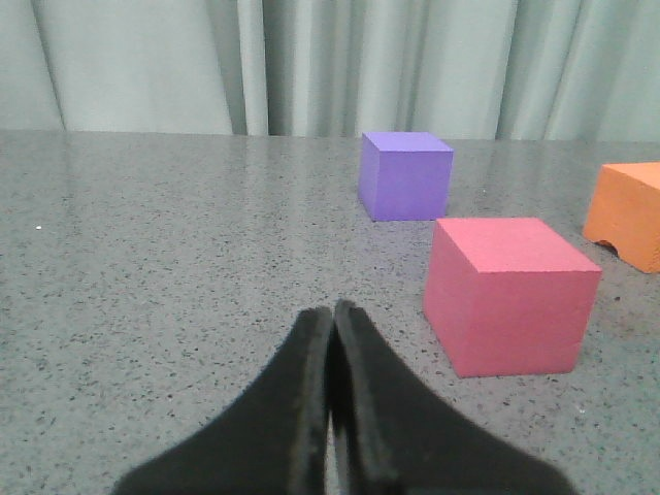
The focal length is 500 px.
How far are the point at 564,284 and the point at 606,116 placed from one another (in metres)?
0.60

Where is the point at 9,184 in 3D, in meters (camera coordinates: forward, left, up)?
(0.445, 0.280, 0.035)

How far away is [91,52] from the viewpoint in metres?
0.58

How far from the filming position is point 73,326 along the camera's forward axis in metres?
0.27

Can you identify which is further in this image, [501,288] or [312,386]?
[501,288]

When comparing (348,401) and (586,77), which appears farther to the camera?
(586,77)

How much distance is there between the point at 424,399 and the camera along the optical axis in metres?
0.08

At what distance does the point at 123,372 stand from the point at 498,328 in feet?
0.58

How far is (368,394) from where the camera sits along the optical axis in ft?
0.26

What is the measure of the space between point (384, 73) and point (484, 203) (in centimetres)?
25.5

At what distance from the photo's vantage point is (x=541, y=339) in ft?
0.80

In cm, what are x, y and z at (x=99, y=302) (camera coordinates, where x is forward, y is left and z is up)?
(28.7, 13.0, -4.4)

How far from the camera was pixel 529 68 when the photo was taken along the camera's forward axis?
0.66m

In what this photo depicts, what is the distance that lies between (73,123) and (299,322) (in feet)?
1.98

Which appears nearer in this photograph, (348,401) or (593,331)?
(348,401)

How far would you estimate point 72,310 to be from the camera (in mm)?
278

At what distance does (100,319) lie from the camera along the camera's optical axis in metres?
0.27

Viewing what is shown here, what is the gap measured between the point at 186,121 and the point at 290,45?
158 mm

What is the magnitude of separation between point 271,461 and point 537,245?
0.22 m

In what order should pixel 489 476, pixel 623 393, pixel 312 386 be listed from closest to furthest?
pixel 489 476 < pixel 312 386 < pixel 623 393

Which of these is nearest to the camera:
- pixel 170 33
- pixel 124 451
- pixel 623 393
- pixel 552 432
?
pixel 124 451

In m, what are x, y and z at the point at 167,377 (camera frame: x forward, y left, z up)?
(0.235, 0.075, -0.071)

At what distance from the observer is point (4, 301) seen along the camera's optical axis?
0.28m
